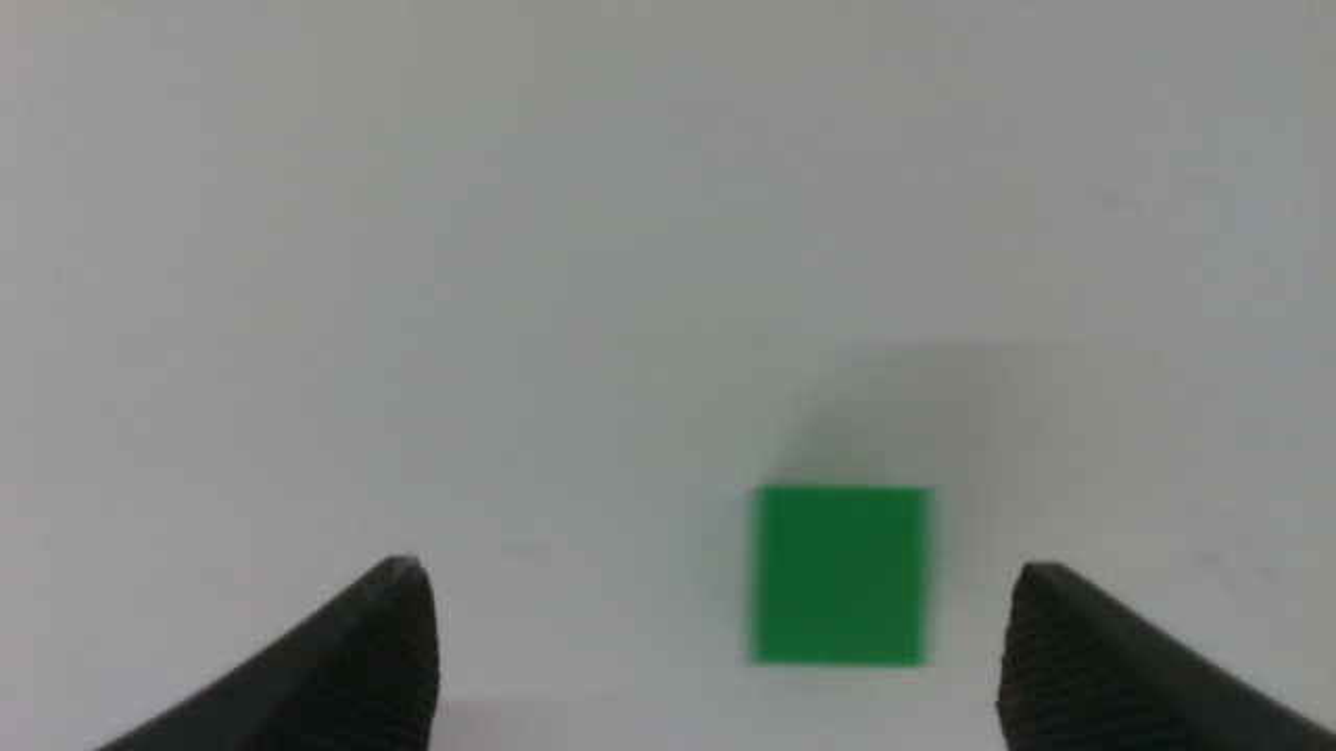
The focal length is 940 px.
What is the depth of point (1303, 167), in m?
0.329
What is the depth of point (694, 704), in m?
0.312
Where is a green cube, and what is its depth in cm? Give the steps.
Location: (840, 574)
Edges: (839, 663), (843, 486)
Apparent size = sqrt((843 - 839)^2 + (663 - 486)^2) = 177 px
True size ≈ 5.0 cm
Depth = focal length * true size / apparent size = 940 * 5.0 / 177 = 26.6 cm
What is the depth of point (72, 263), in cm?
33.5
